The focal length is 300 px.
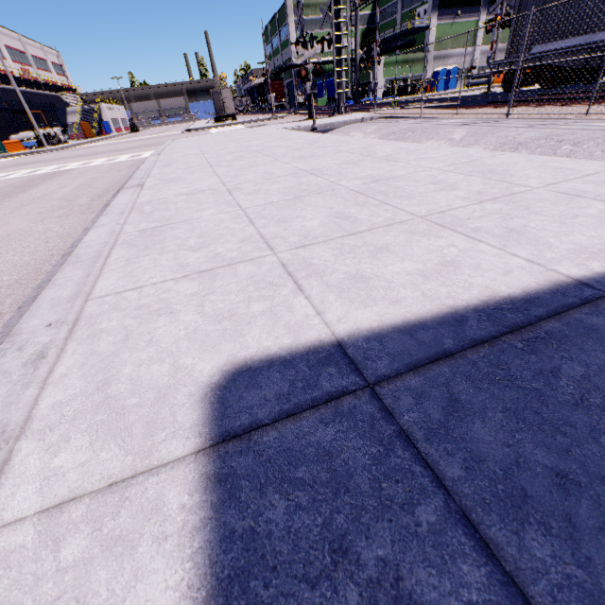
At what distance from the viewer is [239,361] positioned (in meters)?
1.30

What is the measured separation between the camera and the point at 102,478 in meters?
0.93

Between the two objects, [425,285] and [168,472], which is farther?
[425,285]

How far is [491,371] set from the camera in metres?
1.11

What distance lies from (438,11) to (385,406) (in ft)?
198

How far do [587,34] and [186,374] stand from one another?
16.8 metres

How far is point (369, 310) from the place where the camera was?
4.92 feet

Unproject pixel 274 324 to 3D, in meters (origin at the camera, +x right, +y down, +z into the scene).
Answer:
(-0.14, 0.11, 1.49)

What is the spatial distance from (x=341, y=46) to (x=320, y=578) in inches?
794

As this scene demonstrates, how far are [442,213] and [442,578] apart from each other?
2.44 metres

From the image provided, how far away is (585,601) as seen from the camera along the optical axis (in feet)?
1.99

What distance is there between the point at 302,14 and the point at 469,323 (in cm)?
2033

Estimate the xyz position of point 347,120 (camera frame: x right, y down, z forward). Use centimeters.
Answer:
(208, -844, 1403)

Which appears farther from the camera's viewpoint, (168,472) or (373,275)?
(373,275)

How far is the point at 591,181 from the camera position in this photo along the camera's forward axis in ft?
8.99

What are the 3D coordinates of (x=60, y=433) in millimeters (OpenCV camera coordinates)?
(-873, 473, 1093)

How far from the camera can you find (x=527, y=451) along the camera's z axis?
0.86 metres

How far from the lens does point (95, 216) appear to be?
15.2 ft

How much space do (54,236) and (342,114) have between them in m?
17.0

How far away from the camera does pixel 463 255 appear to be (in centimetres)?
186

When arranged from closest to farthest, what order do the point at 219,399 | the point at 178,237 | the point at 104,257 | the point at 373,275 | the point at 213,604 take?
the point at 213,604, the point at 219,399, the point at 373,275, the point at 104,257, the point at 178,237

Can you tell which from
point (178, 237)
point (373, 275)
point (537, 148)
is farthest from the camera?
point (537, 148)
